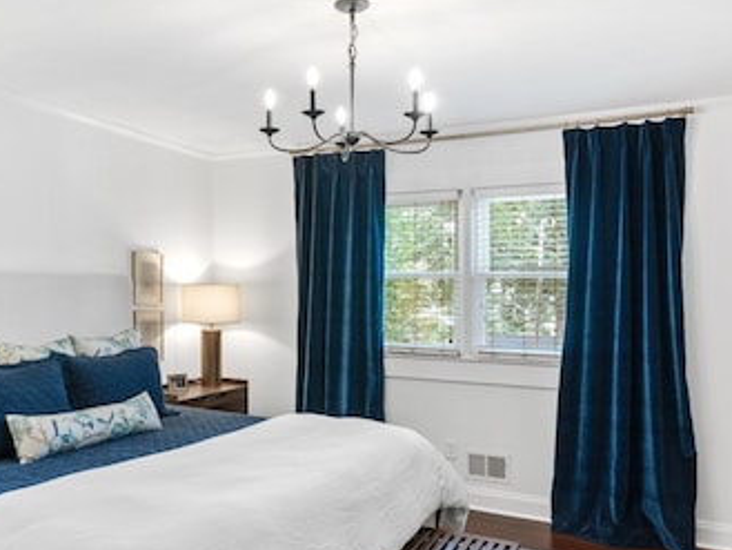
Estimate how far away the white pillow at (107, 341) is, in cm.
368.4
